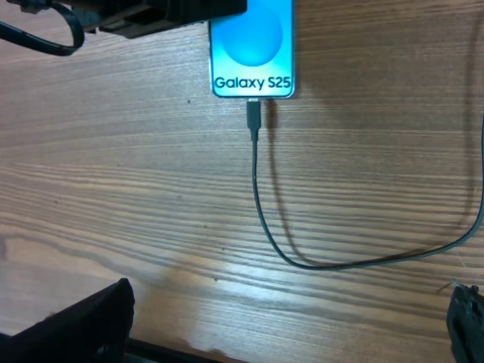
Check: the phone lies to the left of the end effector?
Yes.
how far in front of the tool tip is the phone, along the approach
0.208 m.
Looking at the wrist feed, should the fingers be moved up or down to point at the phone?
Up.
